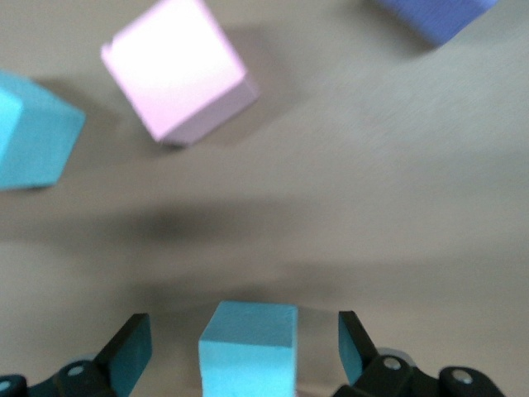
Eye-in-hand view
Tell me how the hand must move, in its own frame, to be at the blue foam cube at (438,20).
11.2 centimetres right, 16.1 centimetres up, 4.0 centimetres forward
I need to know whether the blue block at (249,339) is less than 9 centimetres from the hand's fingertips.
Yep
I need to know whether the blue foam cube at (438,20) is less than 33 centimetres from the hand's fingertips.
Yep
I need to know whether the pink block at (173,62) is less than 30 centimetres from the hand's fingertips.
Yep
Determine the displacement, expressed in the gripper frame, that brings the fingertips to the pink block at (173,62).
4.0 centimetres left, 13.3 centimetres up, 2.8 centimetres forward
